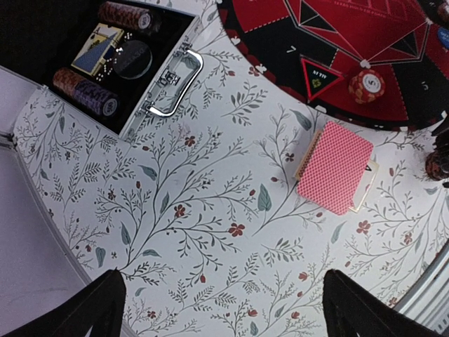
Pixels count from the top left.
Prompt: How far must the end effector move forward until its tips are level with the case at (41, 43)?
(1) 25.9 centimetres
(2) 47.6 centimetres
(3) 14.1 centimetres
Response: 1

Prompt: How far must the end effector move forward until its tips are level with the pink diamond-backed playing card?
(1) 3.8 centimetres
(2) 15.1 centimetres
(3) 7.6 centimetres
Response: 2

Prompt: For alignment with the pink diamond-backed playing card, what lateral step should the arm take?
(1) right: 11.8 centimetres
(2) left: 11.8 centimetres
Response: 1

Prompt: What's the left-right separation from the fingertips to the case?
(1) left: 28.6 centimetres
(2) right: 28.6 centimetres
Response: 1

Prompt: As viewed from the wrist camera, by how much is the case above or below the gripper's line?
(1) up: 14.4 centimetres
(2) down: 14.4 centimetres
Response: 1

